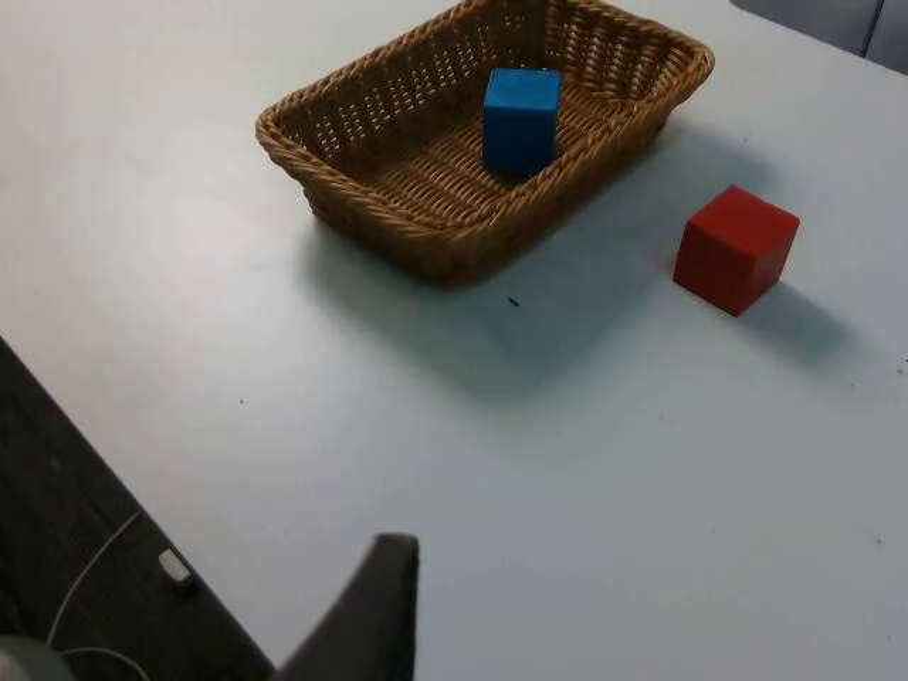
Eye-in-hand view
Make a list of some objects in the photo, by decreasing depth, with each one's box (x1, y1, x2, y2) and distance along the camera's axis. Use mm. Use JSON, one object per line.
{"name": "brown wicker basket", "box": [257, 0, 714, 285], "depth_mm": 648}
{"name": "blue cube", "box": [484, 68, 562, 176], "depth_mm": 584}
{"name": "red cube", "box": [674, 186, 800, 316], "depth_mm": 511}

